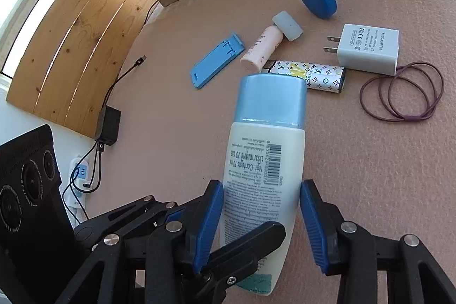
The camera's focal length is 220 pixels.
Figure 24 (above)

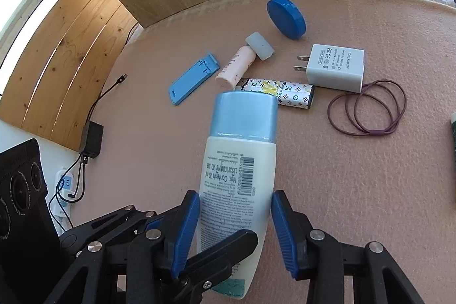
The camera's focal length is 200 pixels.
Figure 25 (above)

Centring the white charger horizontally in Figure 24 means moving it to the left.
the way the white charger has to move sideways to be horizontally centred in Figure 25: left.
